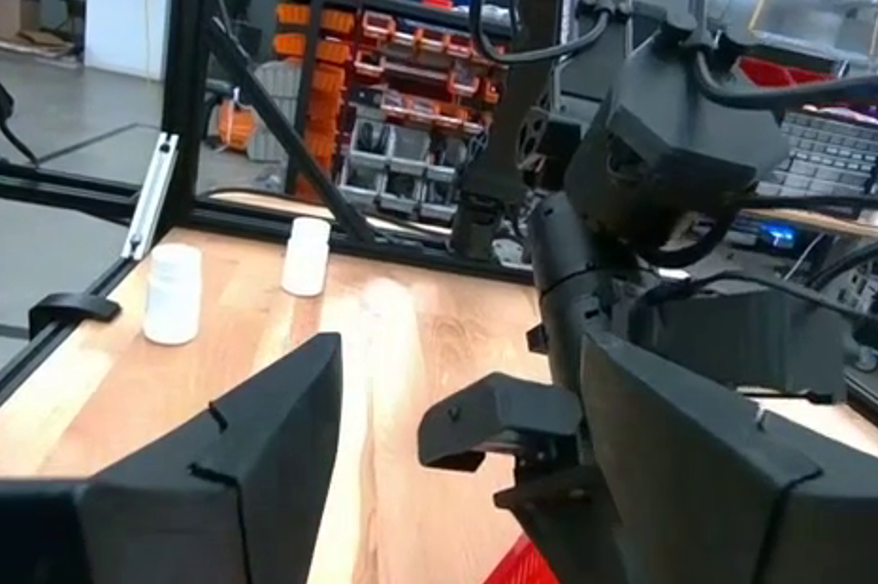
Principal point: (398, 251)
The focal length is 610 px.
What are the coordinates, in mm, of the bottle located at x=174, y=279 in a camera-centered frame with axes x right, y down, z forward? (-170, 20, 456)
